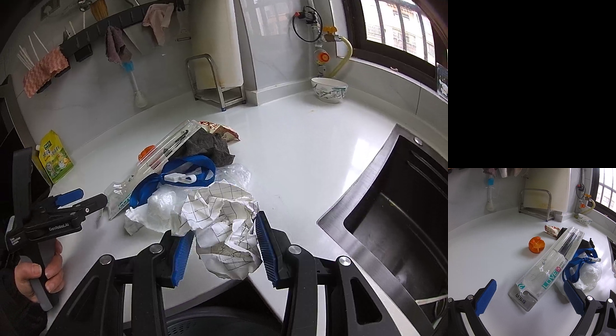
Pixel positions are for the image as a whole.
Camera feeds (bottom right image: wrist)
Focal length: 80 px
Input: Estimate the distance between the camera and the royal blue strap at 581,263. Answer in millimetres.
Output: 148
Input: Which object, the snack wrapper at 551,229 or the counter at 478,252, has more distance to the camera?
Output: snack wrapper
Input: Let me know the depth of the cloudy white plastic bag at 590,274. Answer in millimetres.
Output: 132
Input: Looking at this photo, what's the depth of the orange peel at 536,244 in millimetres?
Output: 210
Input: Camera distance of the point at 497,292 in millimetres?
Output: 133
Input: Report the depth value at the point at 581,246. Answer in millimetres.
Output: 180
